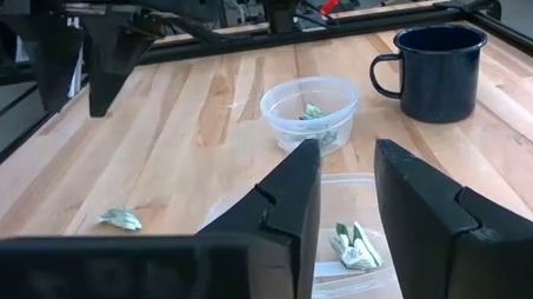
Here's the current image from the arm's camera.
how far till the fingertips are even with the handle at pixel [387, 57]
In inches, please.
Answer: 14 inches
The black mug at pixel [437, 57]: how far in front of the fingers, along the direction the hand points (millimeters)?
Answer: 291 millimeters
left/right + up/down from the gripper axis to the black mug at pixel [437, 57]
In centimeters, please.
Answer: 11 centimeters to the right / 5 centimeters down
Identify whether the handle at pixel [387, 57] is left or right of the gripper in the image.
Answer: right
